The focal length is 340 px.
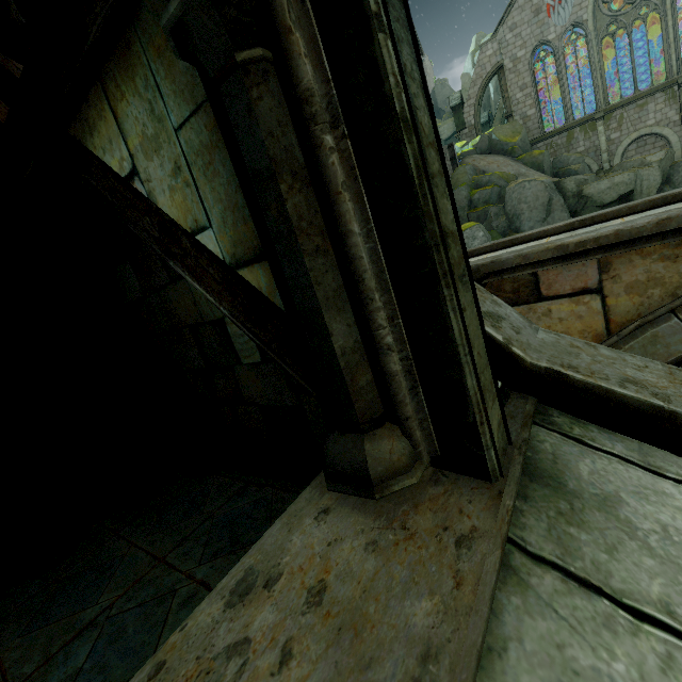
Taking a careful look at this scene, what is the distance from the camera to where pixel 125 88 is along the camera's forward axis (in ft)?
5.29

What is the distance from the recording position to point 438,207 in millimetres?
1085

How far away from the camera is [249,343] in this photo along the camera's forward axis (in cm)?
280

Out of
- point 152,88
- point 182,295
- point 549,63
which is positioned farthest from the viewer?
point 549,63

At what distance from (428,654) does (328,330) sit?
2.87 ft

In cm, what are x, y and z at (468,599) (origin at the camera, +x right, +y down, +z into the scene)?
(33, 67, 88)

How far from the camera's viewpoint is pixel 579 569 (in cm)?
102

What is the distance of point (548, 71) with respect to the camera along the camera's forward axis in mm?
41812

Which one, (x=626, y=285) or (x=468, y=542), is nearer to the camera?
(x=468, y=542)

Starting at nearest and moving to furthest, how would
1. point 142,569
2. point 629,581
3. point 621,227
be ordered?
point 629,581 → point 142,569 → point 621,227

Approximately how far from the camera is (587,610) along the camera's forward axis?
93 cm

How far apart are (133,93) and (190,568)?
2.82 meters

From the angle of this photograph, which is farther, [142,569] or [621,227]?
[621,227]

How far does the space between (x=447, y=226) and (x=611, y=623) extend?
1.21 metres

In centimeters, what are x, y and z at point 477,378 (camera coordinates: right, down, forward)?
(47, 13, 116)

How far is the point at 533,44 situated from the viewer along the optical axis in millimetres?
28641

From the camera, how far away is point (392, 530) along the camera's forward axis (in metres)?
1.11

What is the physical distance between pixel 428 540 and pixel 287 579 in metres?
0.44

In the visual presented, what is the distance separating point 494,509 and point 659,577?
48 centimetres

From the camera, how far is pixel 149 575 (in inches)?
94.3

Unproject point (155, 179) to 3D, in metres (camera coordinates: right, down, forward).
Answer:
(-0.94, -0.82, 1.73)

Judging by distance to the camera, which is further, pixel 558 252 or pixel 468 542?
pixel 558 252

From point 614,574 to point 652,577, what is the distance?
12 centimetres
